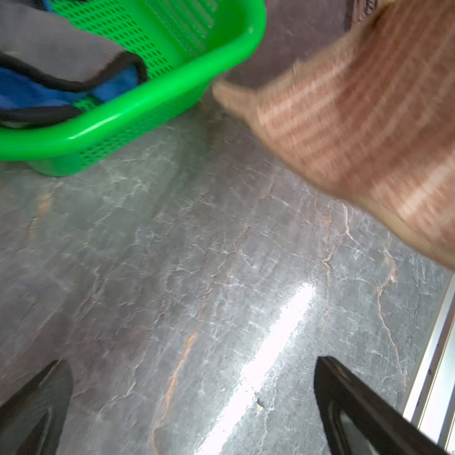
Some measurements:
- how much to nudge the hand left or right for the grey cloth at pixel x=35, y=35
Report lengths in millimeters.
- 113 mm left.
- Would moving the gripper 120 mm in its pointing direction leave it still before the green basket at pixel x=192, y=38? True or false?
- True.
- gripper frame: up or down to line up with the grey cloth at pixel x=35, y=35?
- Up.
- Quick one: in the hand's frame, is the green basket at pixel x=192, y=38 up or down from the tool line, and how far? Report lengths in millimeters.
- 133 mm up.
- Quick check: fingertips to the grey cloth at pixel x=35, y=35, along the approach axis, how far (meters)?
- Around 0.157 m.
